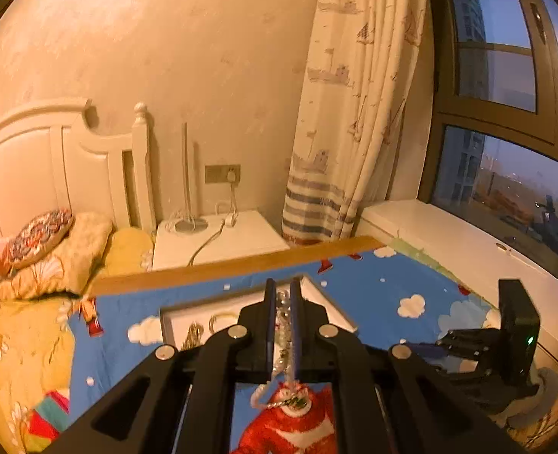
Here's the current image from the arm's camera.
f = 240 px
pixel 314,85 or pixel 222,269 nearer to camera Comparing pixel 314,85 with pixel 222,269, the nearer to the camera is pixel 222,269.
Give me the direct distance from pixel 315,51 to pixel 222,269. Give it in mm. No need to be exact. The distance of pixel 315,51 from pixel 222,269 is about 934 mm.
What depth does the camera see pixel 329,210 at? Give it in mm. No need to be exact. Seen from the camera, pixel 329,210 lies at a depth of 958 mm.
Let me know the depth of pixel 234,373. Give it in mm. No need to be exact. Relative to the camera, pixel 234,373 sits at a depth of 66 mm.
